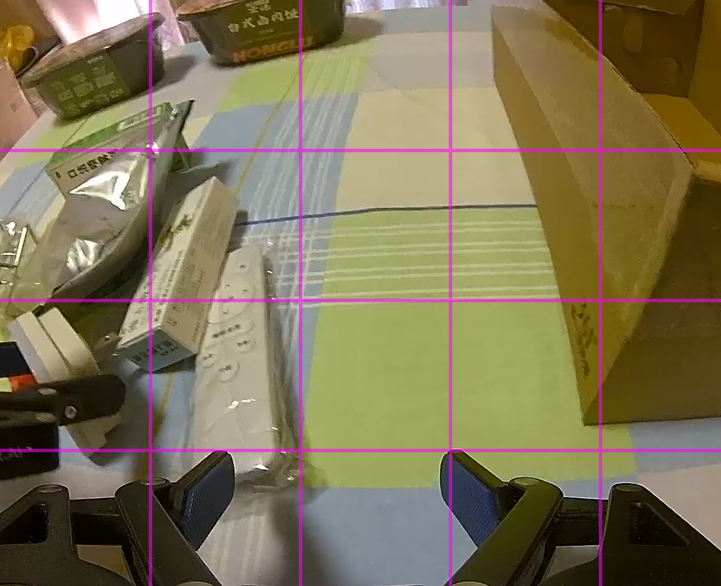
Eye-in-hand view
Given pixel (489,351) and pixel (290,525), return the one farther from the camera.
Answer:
Pixel (489,351).
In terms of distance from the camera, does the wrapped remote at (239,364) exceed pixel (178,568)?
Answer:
Yep.
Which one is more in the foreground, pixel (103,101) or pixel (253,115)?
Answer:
Pixel (253,115).
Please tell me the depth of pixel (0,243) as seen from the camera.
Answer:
10.5 inches.
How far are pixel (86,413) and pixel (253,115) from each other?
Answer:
12.9 inches.
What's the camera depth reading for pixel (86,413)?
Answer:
6.5 inches.
